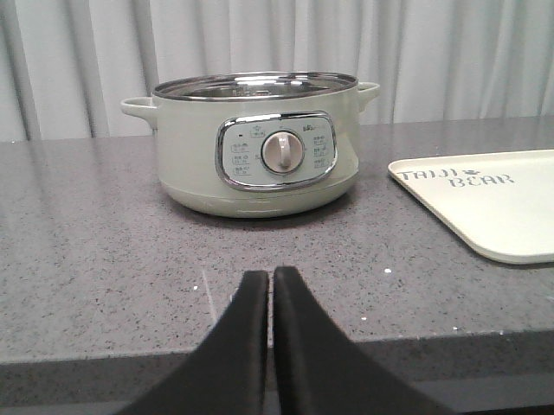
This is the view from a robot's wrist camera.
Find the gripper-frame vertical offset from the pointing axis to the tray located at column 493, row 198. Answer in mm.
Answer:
down: 111 millimetres
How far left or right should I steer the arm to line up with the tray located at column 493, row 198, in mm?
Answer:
right: 257 millimetres
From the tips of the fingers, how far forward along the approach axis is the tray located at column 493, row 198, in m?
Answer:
0.332 metres
